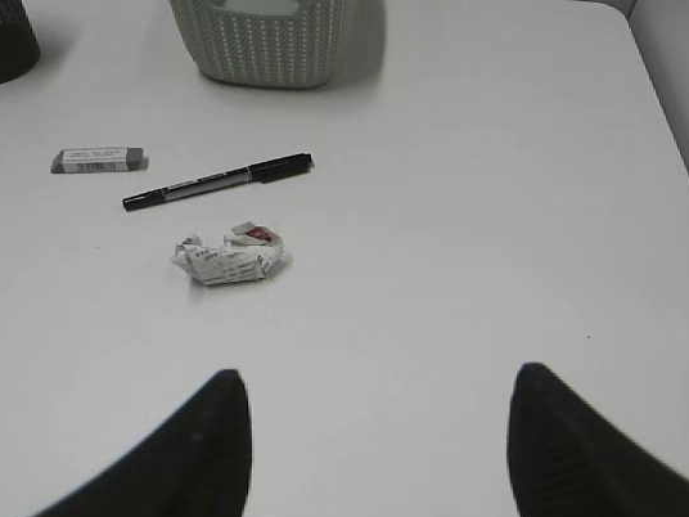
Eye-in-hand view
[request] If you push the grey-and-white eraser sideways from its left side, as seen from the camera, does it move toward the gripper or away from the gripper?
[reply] toward the gripper
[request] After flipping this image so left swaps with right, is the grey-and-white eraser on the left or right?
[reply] right
